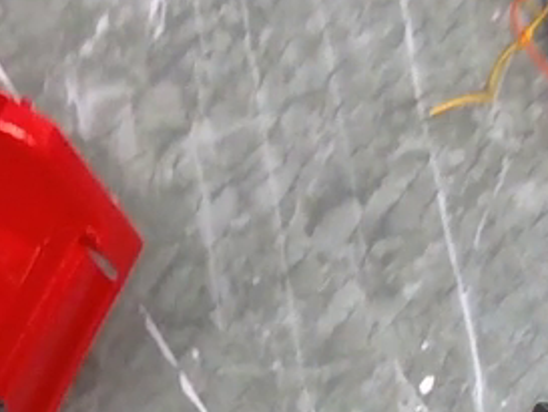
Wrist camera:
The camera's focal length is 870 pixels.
- the spot at pixel column 193, row 248 z-depth (cm): 31.5
- the spot at pixel column 87, row 39 ↔ the spot at pixel column 87, row 208 distance (cm): 9.6
- the spot at pixel column 87, row 208 camera distance (cm): 24.6
- depth to the spot at pixel column 540, row 95 (cm): 40.0
